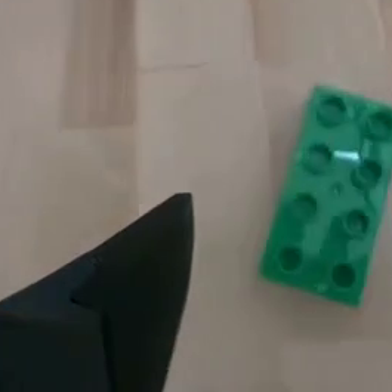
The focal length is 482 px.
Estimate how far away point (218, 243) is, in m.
0.158
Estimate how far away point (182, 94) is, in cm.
17.1
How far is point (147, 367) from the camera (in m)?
0.075
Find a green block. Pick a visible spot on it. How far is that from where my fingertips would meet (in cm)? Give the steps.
Where the fingertips would meet: at (294, 213), depth: about 10.9 cm
Green block: at (334, 216), depth: about 14.2 cm
Forward = object depth - fingertip depth = 14.2 - 10.9 = 3.3 cm
Right of the fingertips: about 1.5 cm
Down from the fingertips: about 0.7 cm
Total distance = sqrt(forward^2 + right^2 + down^2) = sqrt(3.3^2 + 1.5^2 + 0.7^2) = 3.7 cm
